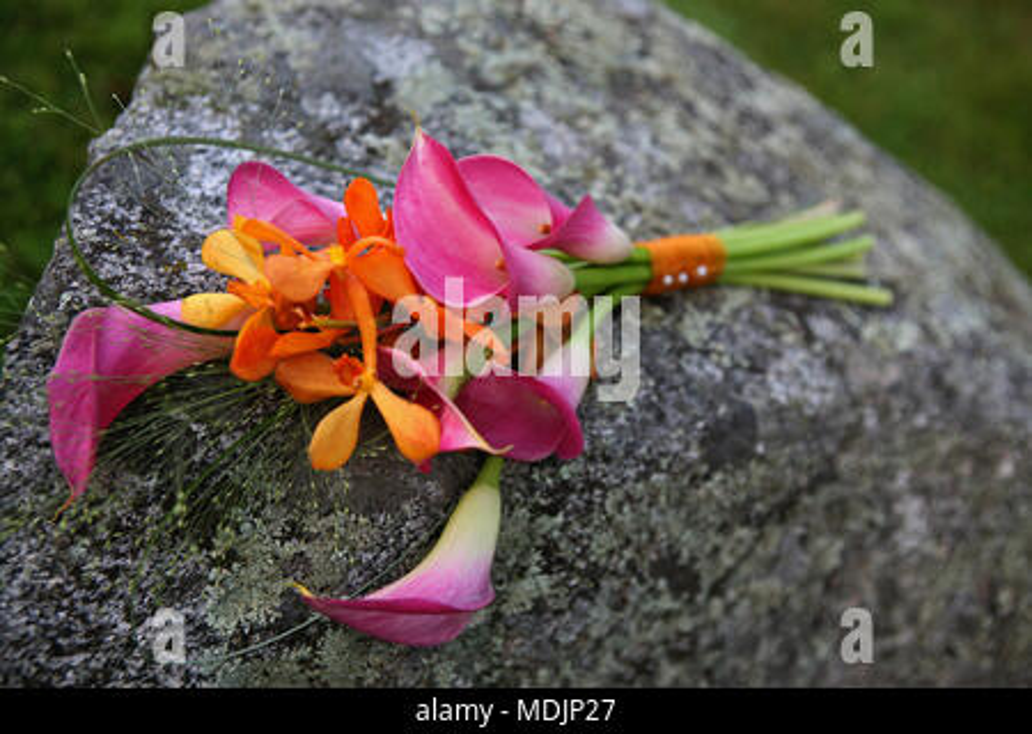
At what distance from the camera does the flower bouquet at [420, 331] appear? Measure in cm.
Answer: Somewhere near 49.2 cm.
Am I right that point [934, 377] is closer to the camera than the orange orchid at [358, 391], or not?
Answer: nope
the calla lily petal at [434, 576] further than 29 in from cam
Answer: nope
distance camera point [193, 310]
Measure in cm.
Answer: Depth: 47.2 cm.
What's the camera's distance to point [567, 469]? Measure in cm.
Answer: 55.7 cm, roughly.
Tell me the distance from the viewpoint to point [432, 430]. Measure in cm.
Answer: I'd estimate 46.4 cm.
